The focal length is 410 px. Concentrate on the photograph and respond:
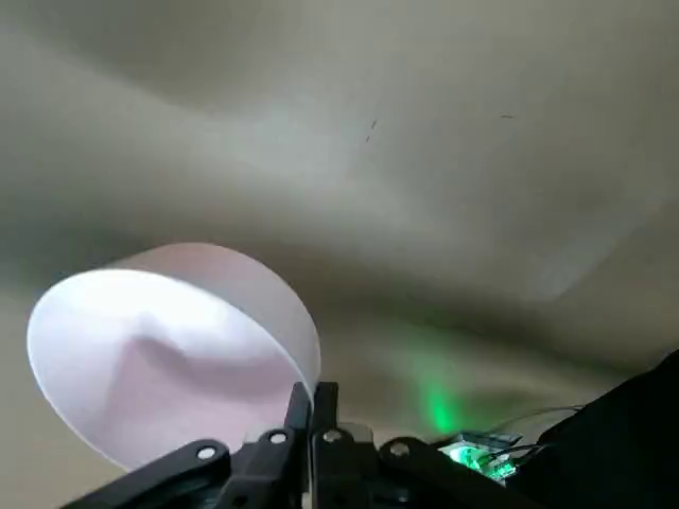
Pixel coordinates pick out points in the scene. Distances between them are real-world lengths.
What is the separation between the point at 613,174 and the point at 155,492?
16.57 inches

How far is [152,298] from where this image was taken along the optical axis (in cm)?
17.9

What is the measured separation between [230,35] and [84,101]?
103 mm

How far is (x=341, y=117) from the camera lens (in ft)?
0.961

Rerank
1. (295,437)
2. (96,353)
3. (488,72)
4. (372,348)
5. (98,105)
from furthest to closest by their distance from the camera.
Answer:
1. (372,348)
2. (488,72)
3. (98,105)
4. (96,353)
5. (295,437)

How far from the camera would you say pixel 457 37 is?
267 mm

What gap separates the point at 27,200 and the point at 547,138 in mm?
403

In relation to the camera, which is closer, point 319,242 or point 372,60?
point 372,60

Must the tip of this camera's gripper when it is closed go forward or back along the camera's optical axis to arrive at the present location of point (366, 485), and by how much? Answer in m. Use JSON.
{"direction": "back", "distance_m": 0.070}

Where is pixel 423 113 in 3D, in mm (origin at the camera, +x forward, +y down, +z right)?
(301, -105, 61)

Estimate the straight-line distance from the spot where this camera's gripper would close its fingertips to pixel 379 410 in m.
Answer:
0.502

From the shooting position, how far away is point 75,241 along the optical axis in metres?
0.329

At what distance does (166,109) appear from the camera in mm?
270

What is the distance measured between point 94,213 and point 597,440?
78.1 cm

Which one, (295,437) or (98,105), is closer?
(295,437)

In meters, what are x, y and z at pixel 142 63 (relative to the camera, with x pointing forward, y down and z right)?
(0.248, -0.118, -0.121)

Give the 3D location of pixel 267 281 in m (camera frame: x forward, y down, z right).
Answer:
(0.150, 0.009, -0.027)

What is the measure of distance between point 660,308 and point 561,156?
1.124ft

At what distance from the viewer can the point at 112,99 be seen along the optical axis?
0.260 metres

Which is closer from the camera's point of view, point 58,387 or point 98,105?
point 58,387

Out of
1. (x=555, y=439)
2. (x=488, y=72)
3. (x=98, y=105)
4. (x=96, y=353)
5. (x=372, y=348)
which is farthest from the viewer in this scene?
(x=555, y=439)

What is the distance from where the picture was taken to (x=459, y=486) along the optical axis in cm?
8.7

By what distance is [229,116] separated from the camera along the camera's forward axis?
28.0 centimetres

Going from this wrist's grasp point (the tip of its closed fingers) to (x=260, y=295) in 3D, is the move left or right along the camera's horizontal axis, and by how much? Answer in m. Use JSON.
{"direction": "left", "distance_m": 0.019}

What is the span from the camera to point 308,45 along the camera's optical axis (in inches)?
10.09

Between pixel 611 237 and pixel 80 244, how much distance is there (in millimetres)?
506

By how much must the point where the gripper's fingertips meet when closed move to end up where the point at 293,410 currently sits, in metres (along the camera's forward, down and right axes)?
(-0.030, -0.007, -0.006)
